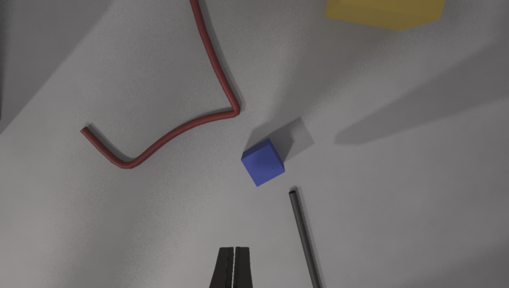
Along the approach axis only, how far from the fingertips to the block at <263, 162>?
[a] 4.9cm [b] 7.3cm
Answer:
a
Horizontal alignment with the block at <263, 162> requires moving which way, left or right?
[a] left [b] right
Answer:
b
